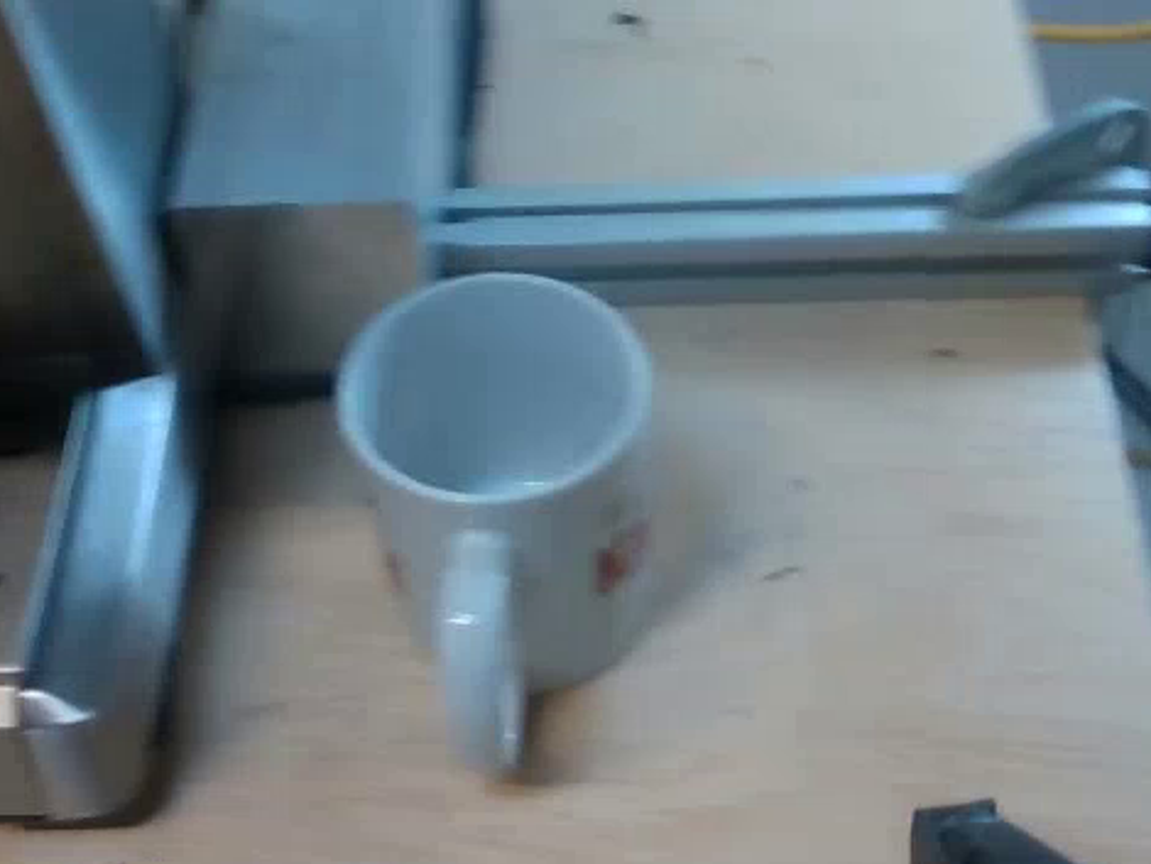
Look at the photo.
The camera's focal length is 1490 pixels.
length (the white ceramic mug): 0.118 m
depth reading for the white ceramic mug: 0.438 m
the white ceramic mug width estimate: 0.074 m
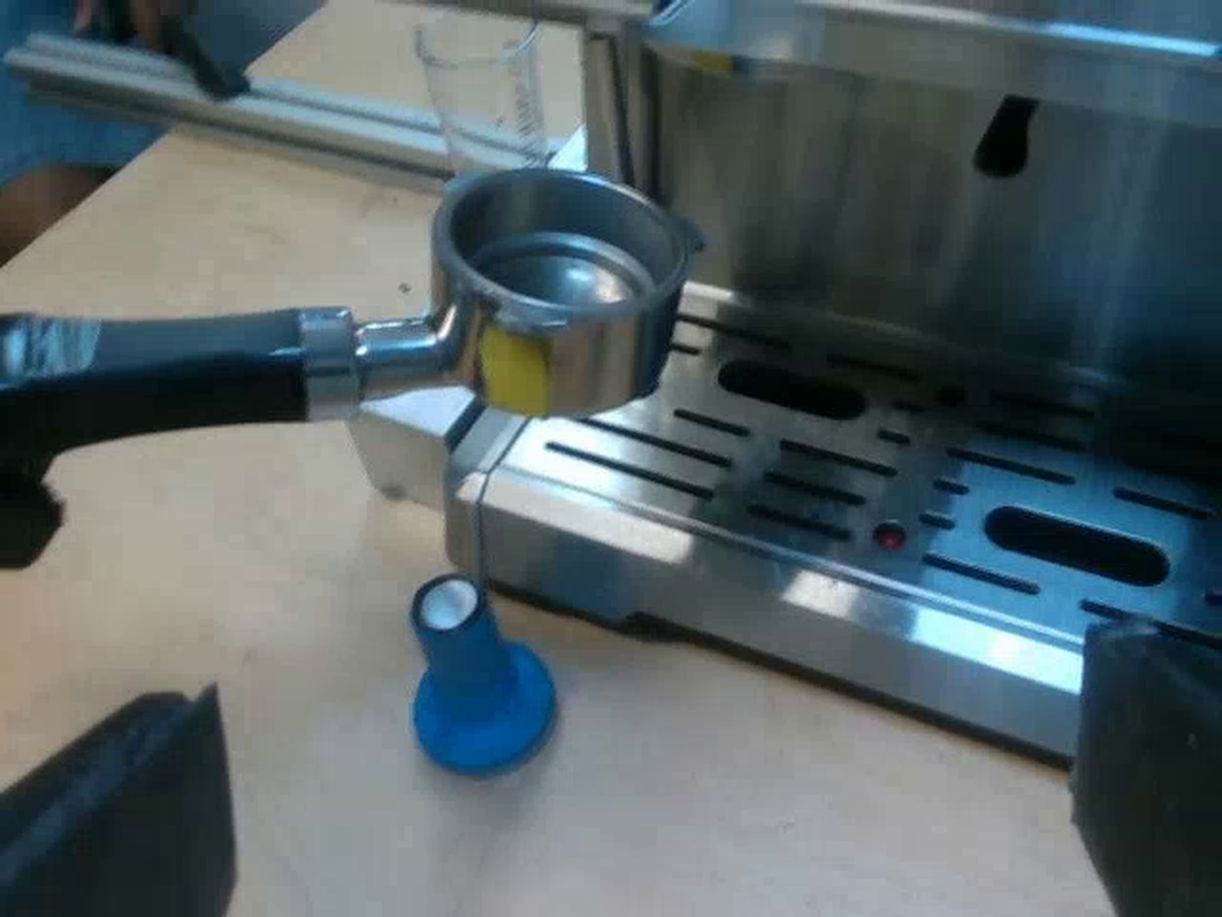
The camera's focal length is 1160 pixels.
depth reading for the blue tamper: 0.385 m
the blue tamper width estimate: 0.044 m
